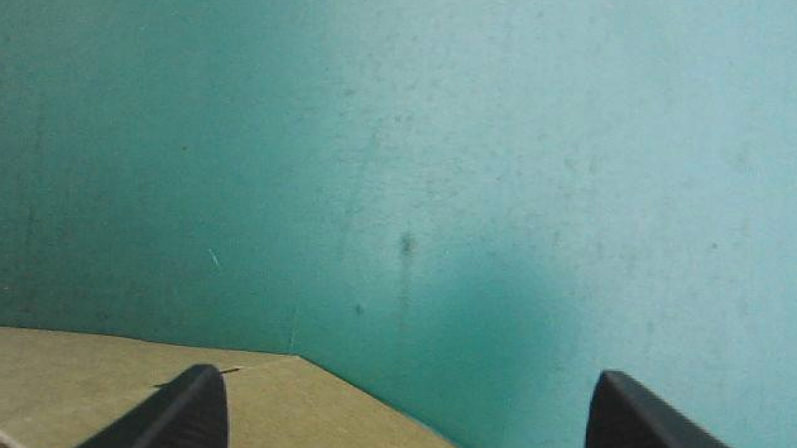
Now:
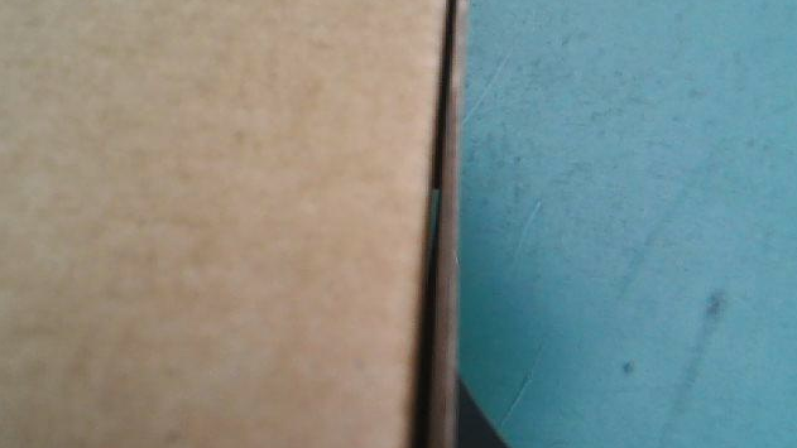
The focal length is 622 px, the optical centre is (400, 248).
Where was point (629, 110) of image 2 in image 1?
[307, 117]
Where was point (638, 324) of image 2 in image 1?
[358, 275]
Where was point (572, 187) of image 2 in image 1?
[284, 185]
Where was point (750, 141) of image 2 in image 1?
[397, 116]
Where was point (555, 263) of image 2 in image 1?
[287, 246]
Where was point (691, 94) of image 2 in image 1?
[347, 93]
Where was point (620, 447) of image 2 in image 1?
[371, 371]
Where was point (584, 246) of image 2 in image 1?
[304, 227]
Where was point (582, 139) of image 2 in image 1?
[281, 147]
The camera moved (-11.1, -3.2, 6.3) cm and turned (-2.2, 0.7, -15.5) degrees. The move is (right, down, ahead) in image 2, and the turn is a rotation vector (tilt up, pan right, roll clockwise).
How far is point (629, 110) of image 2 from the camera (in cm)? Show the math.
Same point in image 1: (307, 117)
Lens distortion: small
Corrected for the turn = (307, 117) rotated by (2.2, -0.7, 15.5) degrees = (340, 70)
Disparity in x = 340 - 629 = -289 px
Pixels from centre = 340 - 400 = -60 px
Depth = (focal length * move right - pixels from centre * move ahead) / disparity = (622 * (-11.1) - (-60) * 6.3) / (-289) = (-6904.2 - (-378)) / (-289) = -6526.2 / (-289) = 22.6 cm
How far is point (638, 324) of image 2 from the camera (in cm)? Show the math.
Same point in image 1: (358, 275)
Lens distortion: small
Corrected for the turn = (358, 275) rotated by (2.2, -0.7, 15.5) degrees = (348, 238)
Disparity in x = 348 - 638 = -290 px
Pixels from centre = 348 - 400 = -52 px
Depth = (focal length * move right - pixels from centre * move ahead) / disparity = (622 * (-11.1) - (-52) * 6.3) / (-290) = (-6904.2 - (-327.6)) / (-290) = -6576.6 / (-290) = 22.7 cm
